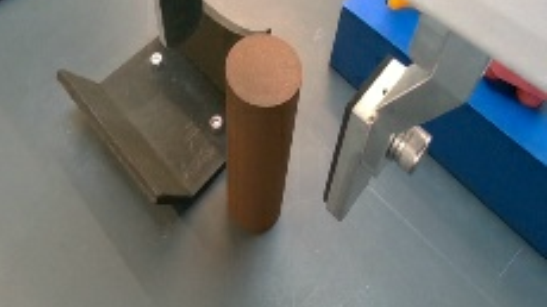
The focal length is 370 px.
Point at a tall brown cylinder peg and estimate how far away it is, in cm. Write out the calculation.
Location: (262, 70)
Endpoints: (229, 133), (291, 133)
Size in pixels = 291 - 229 = 62 px
True size ~ 3.3 cm
Distance = focal length * true size / size in pixels = 370 * 3.3 / 62 = 19.7 cm
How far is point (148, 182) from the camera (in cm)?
23.5
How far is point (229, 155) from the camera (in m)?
0.22
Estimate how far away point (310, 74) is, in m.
0.33
